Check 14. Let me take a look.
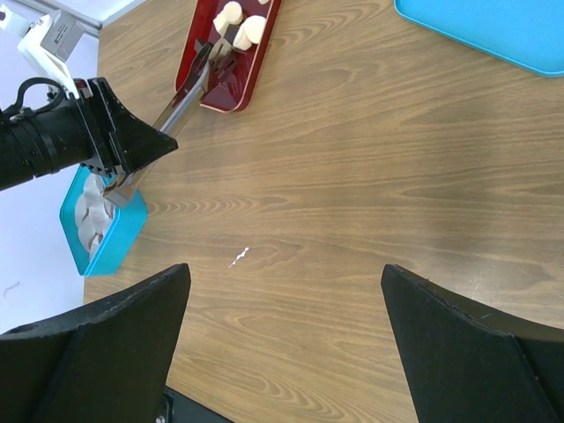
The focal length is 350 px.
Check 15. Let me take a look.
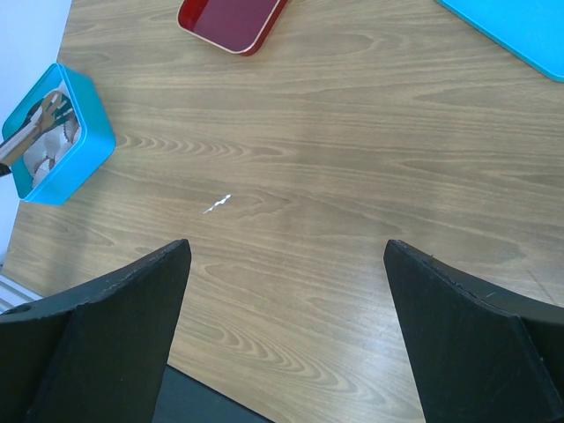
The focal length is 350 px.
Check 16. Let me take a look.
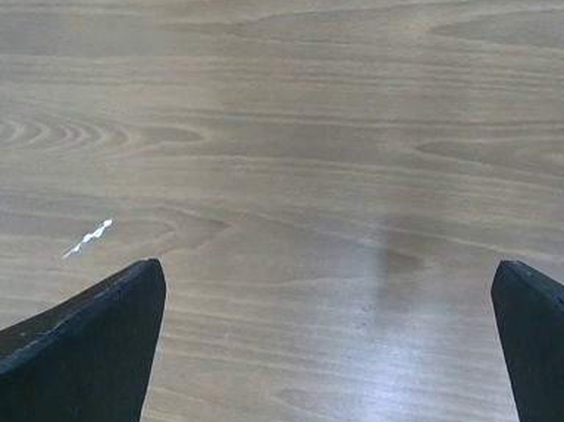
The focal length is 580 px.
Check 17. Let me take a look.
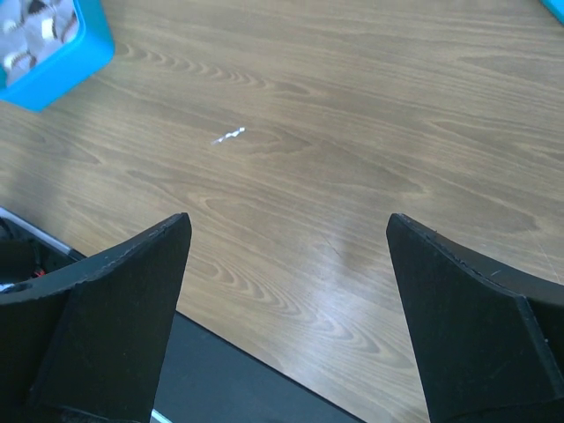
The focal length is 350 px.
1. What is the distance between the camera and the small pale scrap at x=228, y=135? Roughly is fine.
46 centimeters
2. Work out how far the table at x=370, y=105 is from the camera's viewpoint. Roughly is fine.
41 centimeters
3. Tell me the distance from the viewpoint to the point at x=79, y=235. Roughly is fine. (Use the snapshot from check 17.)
50 centimeters
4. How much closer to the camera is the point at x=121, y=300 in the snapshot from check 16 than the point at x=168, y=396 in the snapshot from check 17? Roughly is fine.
28 centimeters
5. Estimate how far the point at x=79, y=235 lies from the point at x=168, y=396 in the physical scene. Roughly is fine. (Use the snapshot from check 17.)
26 centimeters
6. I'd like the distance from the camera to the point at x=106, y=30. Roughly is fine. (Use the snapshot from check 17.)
53 centimeters
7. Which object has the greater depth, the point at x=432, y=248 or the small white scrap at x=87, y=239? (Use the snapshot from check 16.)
the small white scrap at x=87, y=239
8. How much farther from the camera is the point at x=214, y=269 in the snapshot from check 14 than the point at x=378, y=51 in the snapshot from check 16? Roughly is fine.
19 centimeters
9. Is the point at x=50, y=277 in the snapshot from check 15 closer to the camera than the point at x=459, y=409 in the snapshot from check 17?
no
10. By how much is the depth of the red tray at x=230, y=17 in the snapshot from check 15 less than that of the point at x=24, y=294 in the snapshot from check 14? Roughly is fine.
21 centimeters
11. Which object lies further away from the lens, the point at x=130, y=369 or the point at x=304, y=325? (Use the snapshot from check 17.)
the point at x=304, y=325
